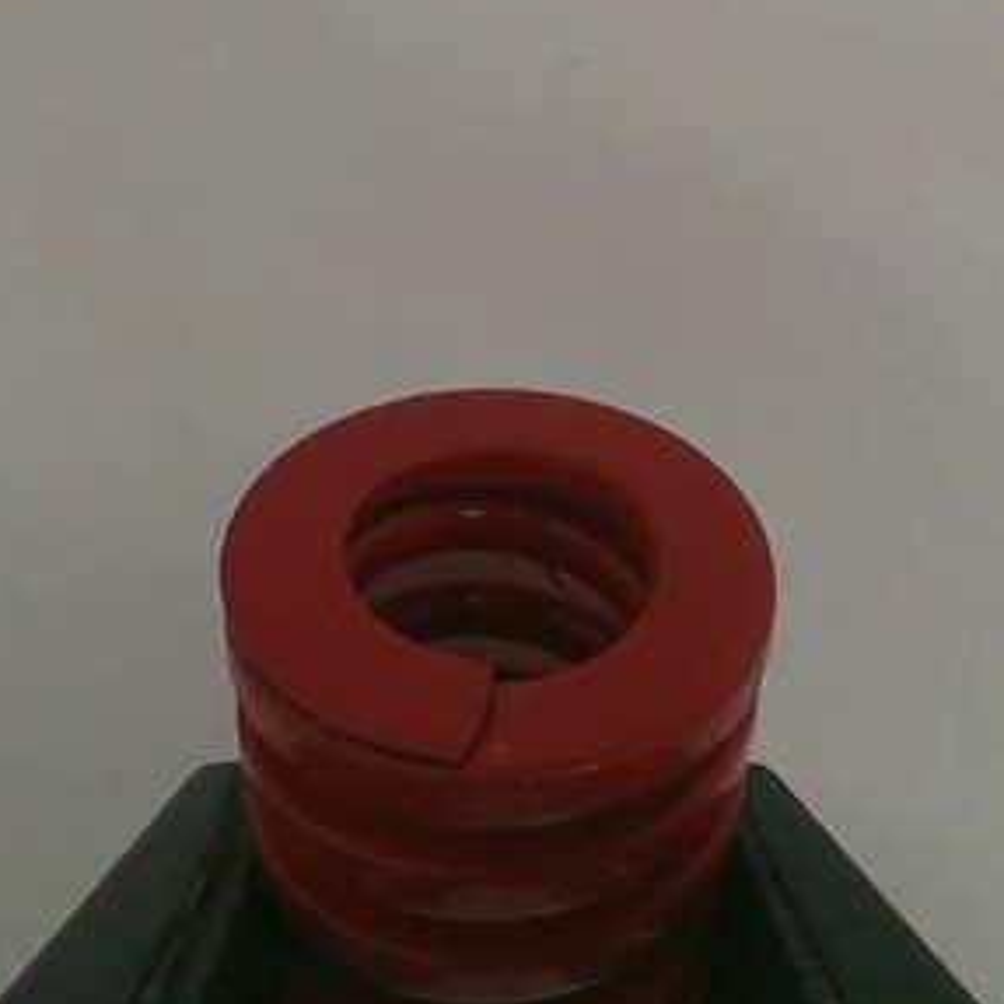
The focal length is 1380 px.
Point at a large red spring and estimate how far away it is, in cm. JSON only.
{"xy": [498, 596], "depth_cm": 9.1}
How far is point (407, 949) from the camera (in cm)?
7.5
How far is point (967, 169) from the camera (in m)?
0.265
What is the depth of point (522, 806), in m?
0.069
